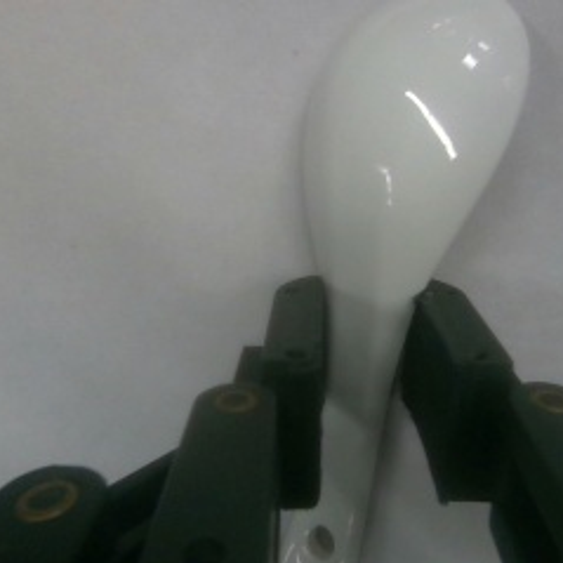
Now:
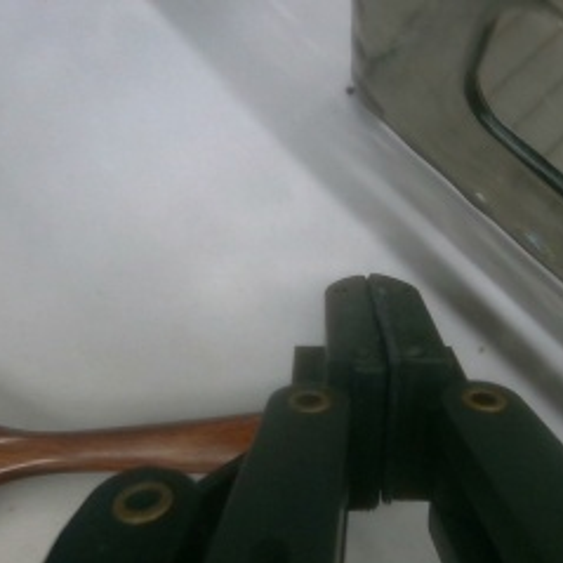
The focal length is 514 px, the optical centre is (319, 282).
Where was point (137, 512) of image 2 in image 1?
on the gripper
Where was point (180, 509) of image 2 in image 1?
on the gripper
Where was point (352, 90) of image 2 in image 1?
out of view
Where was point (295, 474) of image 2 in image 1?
on the gripper
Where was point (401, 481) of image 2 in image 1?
on the gripper
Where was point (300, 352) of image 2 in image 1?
on the gripper
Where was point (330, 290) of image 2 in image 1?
on the gripper
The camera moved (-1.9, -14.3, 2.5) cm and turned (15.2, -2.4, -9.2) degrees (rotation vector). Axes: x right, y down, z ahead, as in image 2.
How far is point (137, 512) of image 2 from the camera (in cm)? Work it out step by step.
In image 1: it moves with the camera, so can't triangulate
Depth by eye ≈ 5.4 cm
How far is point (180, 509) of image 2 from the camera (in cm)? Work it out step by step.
In image 1: it moves with the camera, so can't triangulate
Depth by eye ≈ 5.4 cm
